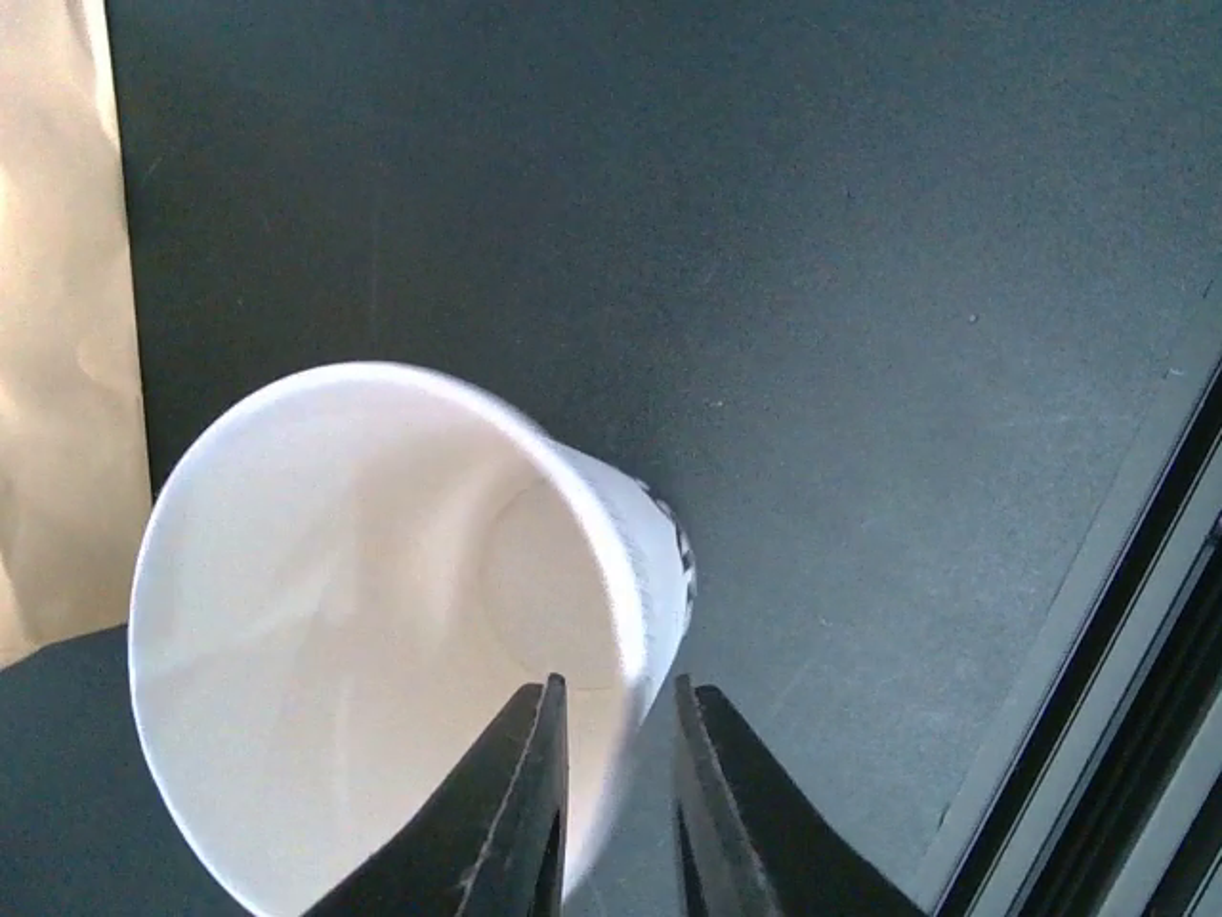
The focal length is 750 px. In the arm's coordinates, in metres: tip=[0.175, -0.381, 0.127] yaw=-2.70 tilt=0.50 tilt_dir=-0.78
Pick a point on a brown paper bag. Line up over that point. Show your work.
Brown paper bag: at (73, 463)
Spot straight below the gripper: (697, 592)
Offset right in the image ≈ -0.181 m
Offset up in the image ≈ 0.035 m
Image right, in the arm's axes = (cos(yaw), sin(yaw)) = (cos(-2.70), sin(-2.70)) = (-0.904, -0.427)
Image up, in the arm's axes = (-sin(yaw), cos(yaw)) = (0.427, -0.904)
Move = offset right × image right + offset up × image up = -0.181 × (-0.904, -0.427) + 0.035 × (0.427, -0.904) = (0.179, 0.046) m
Target = tip + move = (0.175, -0.381) + (0.179, 0.046) = (0.354, -0.335) m
Length of the move = √(0.179² + 0.046²) = 0.185 m
Lined up before the move (within 0.02 m)? 0.185 ≥ 0.02, so no
